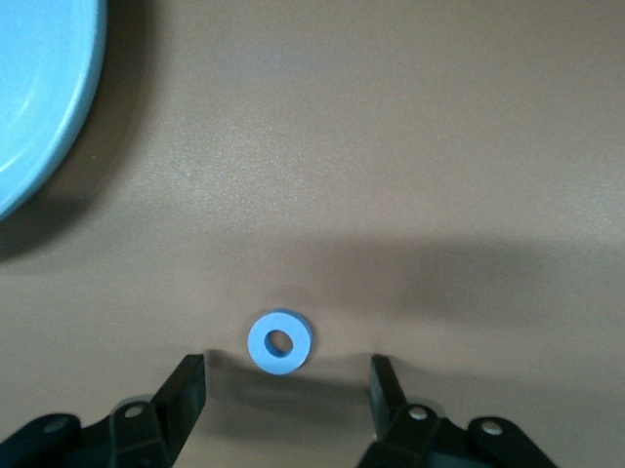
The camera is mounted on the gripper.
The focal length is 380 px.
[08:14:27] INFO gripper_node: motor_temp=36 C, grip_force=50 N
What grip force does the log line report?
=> The log line reports a grip force of 50 N.
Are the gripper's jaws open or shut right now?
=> The gripper is open, with a clear gap between its two fingers.
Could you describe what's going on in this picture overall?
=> Two black gripper fingers reach in from the bottom of the view, over a plain beige-grey surface. A small blue ring lies just beyond the fingertips, and part of a rounded light blue object shows in the top left corner. Soft shadows fall across the surface.
Measure how far the spot at (409, 319) and the blue plate at pixel (38, 88) are from each other. I need it in inches. Digits only.
=> 6.9
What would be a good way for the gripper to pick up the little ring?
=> Pinch it gently by its outer edges.
